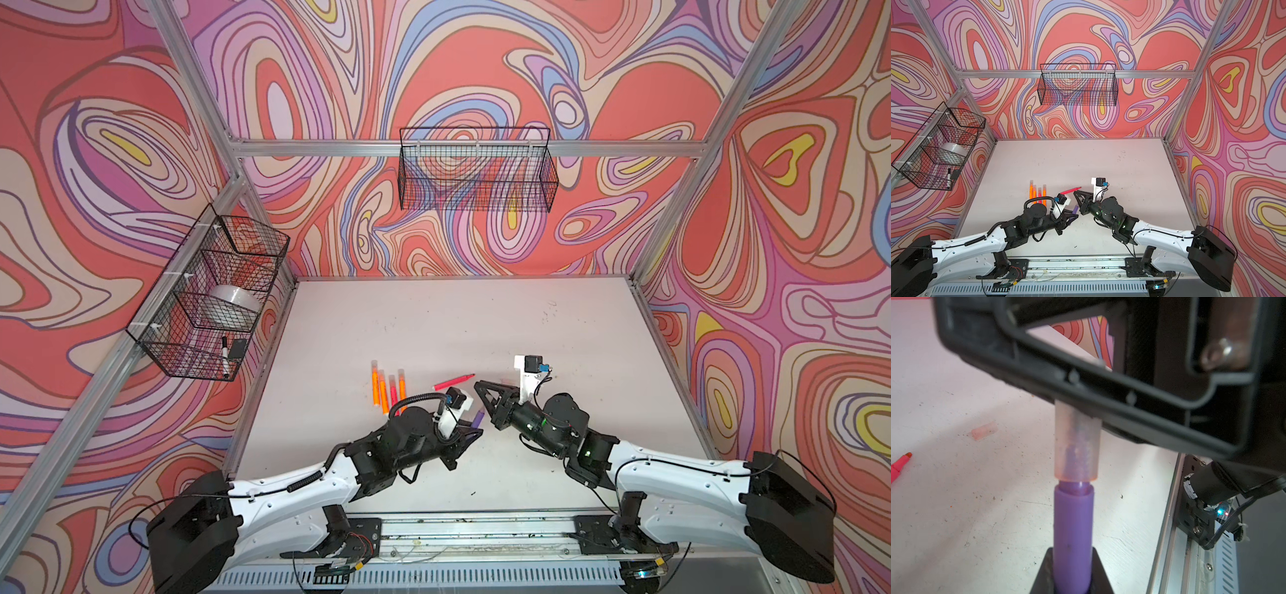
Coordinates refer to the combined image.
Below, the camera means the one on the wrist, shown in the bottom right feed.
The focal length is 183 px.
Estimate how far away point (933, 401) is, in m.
0.288
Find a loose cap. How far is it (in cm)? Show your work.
Pixel: (984, 431)
Endpoints: (972, 436), (996, 425)
Span in pixels = √((996 - 972)² + (436 - 425)²) = 26 px
Actual span ≈ 4.0 cm
Depth = focal length · actual span / span in pixels = 183 · 4.0 / 26 = 28.2 cm
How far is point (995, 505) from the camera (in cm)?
23.0
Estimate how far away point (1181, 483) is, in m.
0.362
